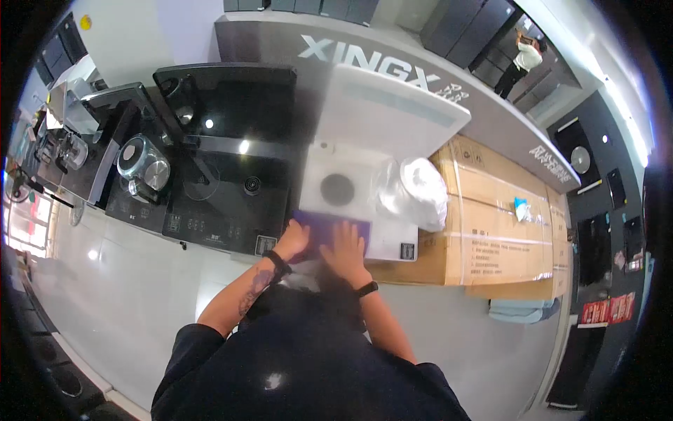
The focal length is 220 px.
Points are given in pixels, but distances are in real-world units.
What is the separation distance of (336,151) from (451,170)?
443 millimetres

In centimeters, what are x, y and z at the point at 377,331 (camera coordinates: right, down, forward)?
(10.9, 28.9, 43.0)

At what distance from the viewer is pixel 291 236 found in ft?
1.761

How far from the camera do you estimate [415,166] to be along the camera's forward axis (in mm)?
500

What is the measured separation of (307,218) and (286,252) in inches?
5.44

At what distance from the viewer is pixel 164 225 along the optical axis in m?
0.514

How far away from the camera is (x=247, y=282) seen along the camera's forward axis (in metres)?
0.387

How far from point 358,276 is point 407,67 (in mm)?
640

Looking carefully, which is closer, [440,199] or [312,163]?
[440,199]

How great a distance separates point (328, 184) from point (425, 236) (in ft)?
1.339

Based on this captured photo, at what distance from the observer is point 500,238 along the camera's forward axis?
2.159 ft

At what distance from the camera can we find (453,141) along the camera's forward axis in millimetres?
749

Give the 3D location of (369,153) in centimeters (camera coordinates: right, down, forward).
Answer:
(12.0, -16.1, 63.8)

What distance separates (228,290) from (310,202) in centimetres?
34.1

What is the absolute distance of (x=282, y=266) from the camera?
1.523 ft

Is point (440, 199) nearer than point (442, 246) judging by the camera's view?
Yes

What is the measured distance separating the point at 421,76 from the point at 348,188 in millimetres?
457

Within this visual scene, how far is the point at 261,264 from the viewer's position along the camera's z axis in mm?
434

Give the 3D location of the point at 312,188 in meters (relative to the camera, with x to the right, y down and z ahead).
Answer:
(-0.052, -0.052, 0.625)

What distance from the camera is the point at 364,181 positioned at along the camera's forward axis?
25.67 inches
